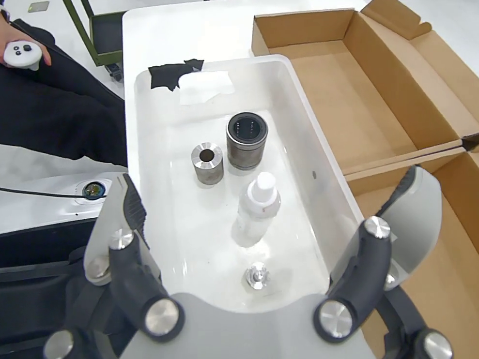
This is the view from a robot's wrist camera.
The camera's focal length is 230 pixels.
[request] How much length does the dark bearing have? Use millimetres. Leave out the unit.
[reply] 78
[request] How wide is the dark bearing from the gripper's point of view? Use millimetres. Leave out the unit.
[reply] 46
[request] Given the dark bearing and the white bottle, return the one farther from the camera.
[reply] dark bearing
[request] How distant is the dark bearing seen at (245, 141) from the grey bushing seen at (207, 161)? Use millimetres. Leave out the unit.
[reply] 60
